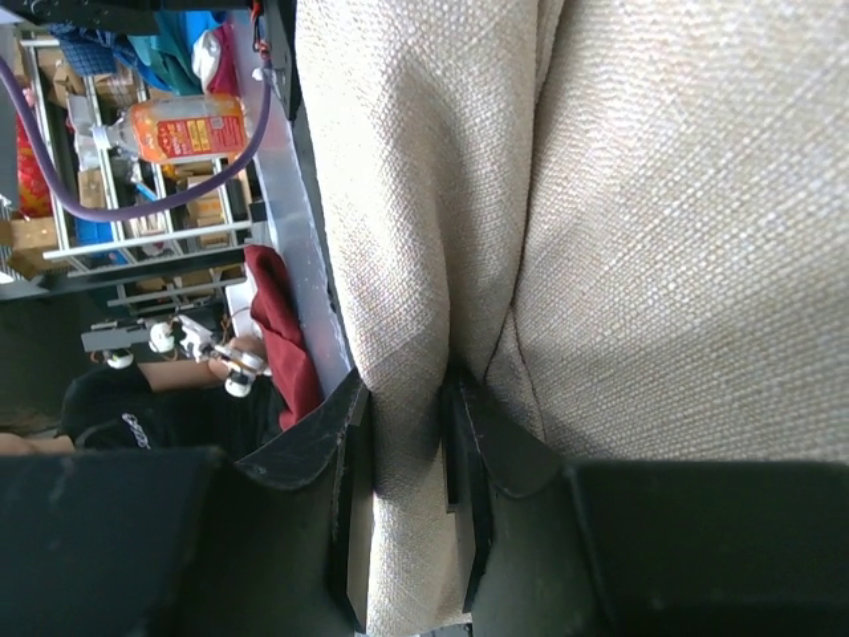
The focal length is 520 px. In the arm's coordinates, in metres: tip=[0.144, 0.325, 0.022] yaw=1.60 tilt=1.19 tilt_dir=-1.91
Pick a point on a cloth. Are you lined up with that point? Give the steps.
Cloth: at (585, 199)
Going straight down, the gripper lands at: (463, 368)
Gap right in the picture ≈ 0.040 m
Gap up in the picture ≈ 0.064 m
Picture right, in the arm's axes = (cos(yaw), sin(yaw)) = (cos(1.60), sin(1.60)) = (-0.029, 1.000)
Picture up, in the arm's axes = (-sin(yaw), cos(yaw)) = (-1.000, -0.029)
Move = gap right × picture right + gap up × picture up = 0.040 × (-0.029, 1.000) + 0.064 × (-1.000, -0.029) = (-0.065, 0.038) m
Goal = tip + move = (0.144, 0.325) + (-0.065, 0.038) = (0.079, 0.363) m
Distance to move = √((-0.065)² + 0.038²) = 0.075 m
Lined up (within 0.02 m)? 0.075 ≥ 0.02, so no
